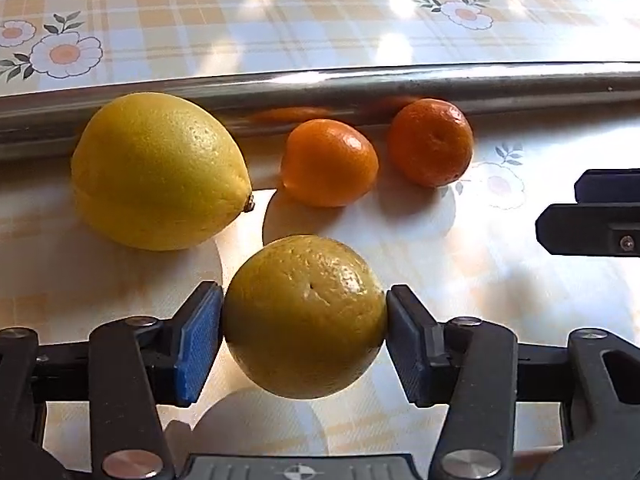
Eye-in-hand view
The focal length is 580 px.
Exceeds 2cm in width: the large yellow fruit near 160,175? yep
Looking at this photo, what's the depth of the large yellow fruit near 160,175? 17.8cm
